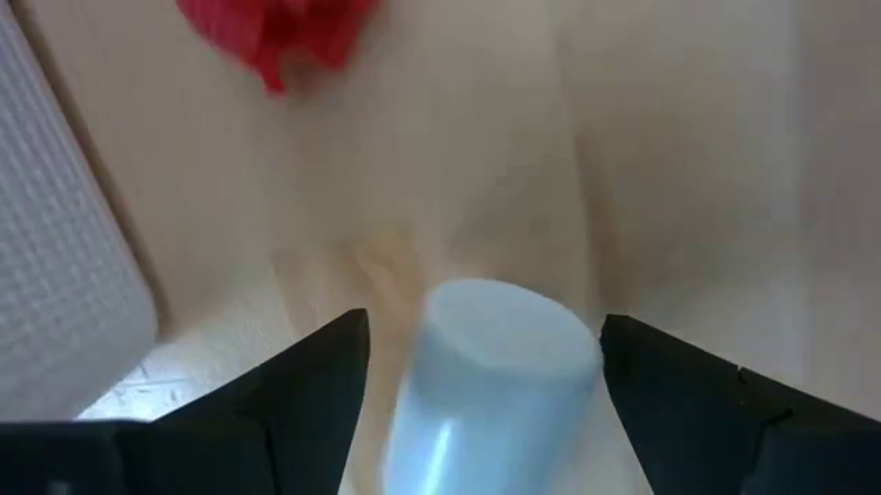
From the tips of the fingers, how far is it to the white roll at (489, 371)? 1.7 centimeters
